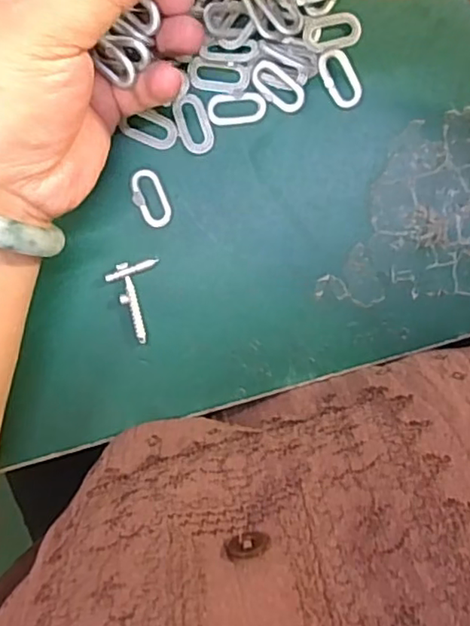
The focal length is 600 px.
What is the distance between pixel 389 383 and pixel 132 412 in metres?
0.12

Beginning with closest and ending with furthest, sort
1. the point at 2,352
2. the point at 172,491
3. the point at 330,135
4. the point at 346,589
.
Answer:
the point at 346,589 < the point at 172,491 < the point at 2,352 < the point at 330,135

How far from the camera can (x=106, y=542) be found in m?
0.20

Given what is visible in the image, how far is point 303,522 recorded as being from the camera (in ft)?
0.64

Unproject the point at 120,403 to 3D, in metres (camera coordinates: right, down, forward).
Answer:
(-0.054, 0.043, 0.284)

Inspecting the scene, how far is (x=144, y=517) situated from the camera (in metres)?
0.21

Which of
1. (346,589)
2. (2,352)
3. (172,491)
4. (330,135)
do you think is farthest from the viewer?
(330,135)

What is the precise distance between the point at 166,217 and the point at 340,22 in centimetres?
11.6

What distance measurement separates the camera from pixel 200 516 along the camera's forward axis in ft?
0.67

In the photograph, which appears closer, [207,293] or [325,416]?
[325,416]

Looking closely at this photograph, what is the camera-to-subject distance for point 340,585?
0.585 ft

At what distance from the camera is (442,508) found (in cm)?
17.8

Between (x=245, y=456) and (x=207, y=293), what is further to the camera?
(x=207, y=293)

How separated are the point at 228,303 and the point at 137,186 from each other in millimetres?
67

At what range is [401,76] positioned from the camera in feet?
0.88

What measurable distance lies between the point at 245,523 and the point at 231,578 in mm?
24

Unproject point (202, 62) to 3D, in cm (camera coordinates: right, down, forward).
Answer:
(-1.4, -11.1, 26.7)

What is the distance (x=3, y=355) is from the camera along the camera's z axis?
0.790 ft

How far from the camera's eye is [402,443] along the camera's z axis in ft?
0.67

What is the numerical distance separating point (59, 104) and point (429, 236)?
0.17 meters

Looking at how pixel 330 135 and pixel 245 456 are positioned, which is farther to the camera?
pixel 330 135

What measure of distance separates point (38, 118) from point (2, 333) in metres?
0.09

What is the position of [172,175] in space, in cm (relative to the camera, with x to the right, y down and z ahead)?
(-2.8, -6.3, 27.3)
